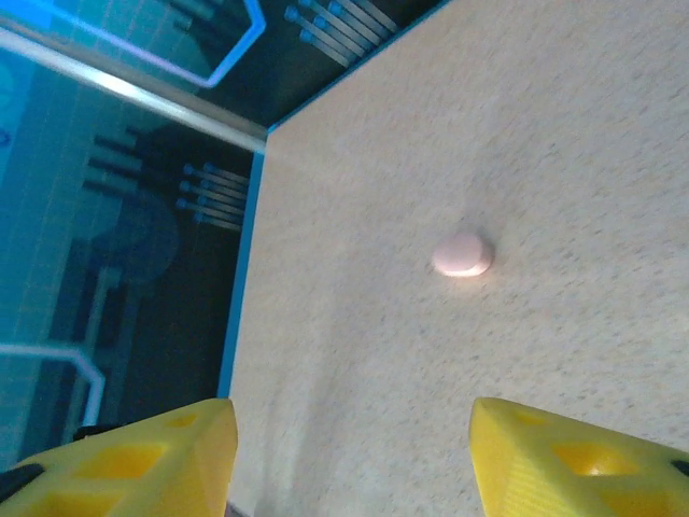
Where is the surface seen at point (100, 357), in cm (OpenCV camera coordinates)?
(-42.6, 16.4, 72.6)

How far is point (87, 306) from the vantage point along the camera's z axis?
0.72 m

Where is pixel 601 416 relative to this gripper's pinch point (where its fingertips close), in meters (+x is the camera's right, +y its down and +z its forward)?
(0.185, 0.077, 0.211)

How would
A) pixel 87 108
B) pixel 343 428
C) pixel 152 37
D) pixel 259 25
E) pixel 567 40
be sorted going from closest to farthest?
pixel 567 40
pixel 343 428
pixel 259 25
pixel 152 37
pixel 87 108

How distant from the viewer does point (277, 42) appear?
68.1 cm

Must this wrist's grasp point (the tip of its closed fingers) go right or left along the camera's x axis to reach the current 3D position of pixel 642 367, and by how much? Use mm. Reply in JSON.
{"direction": "right", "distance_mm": 206}

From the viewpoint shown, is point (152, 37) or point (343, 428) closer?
point (343, 428)

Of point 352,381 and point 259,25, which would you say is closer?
point 352,381

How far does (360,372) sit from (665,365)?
314 millimetres

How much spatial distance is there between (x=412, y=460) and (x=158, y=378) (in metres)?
0.55

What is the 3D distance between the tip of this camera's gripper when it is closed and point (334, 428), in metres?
0.47

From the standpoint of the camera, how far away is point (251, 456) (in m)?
0.67

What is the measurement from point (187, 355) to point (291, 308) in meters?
0.28

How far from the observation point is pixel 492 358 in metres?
0.38

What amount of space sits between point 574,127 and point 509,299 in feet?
0.53

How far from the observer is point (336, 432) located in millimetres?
524

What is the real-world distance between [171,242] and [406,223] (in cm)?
52.2

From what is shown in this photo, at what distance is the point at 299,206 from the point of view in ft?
2.38

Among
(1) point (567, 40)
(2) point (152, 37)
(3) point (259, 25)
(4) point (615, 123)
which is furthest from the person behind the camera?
(2) point (152, 37)

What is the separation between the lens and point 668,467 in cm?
6.0

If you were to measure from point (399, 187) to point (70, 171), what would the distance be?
1.936 ft

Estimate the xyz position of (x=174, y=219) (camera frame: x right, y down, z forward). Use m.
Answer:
(-0.341, -0.087, 0.836)

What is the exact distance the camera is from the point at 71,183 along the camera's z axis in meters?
0.73

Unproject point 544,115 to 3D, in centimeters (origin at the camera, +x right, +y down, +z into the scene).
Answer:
(18.7, -13.9, 39.6)

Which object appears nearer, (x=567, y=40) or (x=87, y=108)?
(x=567, y=40)

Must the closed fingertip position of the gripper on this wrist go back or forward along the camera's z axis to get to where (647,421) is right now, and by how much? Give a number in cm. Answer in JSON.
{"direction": "forward", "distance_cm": 18.9}

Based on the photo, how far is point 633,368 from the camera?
29.5 centimetres
